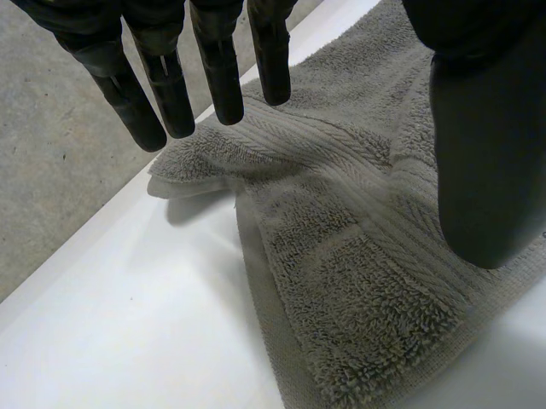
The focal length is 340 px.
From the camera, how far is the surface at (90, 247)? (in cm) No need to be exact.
44

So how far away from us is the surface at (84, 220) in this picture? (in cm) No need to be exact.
58

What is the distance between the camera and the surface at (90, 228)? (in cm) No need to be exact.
53

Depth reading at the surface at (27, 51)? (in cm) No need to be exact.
50

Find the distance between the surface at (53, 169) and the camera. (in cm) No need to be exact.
54

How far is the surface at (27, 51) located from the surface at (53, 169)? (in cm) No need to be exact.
18

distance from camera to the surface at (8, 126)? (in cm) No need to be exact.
50

